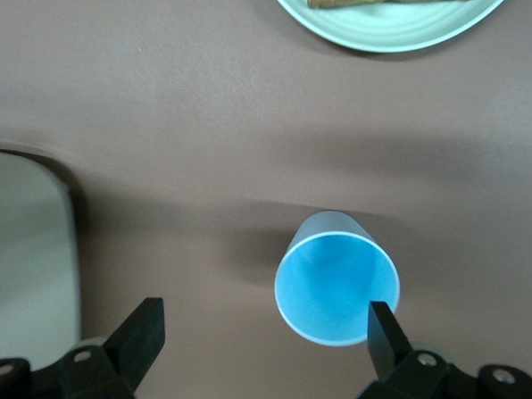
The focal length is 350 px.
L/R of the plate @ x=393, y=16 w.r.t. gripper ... right
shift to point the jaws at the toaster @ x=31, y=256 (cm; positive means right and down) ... -17.2, -0.7
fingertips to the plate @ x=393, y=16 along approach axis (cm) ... 9.9
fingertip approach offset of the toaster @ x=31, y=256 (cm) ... 8.0
